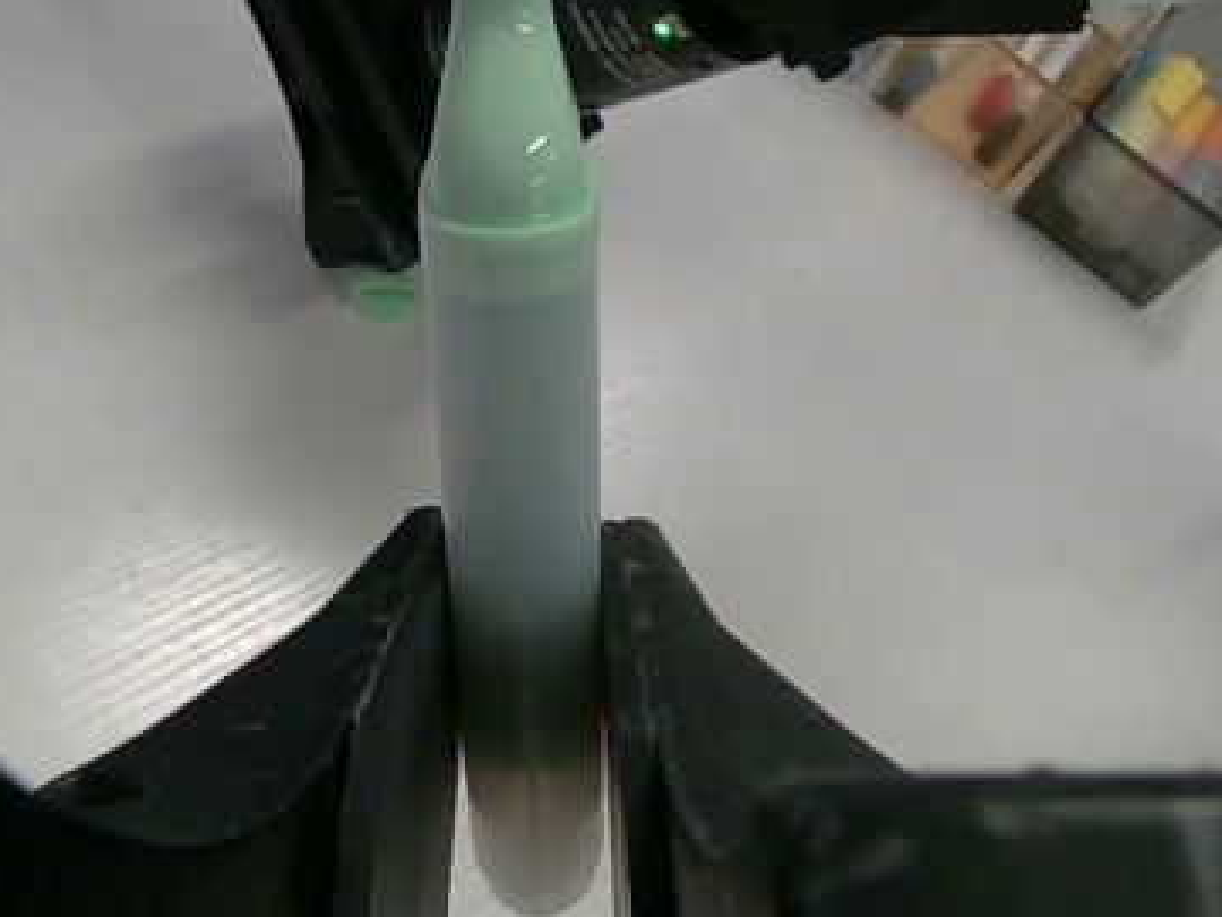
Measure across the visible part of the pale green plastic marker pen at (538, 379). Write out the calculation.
Physical span ≈ 1.3 cm
Endpoints: (433, 381), (600, 379)
Span in the image = √((600 - 433)² + (381 - 379)²) = 167 px
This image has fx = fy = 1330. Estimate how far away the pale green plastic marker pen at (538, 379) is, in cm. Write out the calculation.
Distance = focal length · physical span / span in the image = 1330 · 1.3 / 167 = 10.4 cm
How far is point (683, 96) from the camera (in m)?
0.561
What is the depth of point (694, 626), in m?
0.106
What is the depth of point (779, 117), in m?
0.572
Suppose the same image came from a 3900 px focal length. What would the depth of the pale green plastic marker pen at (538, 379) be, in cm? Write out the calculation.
Distance = focal length · physical span / span in the image = 3900 · 1.3 / 167 = 30.4 cm
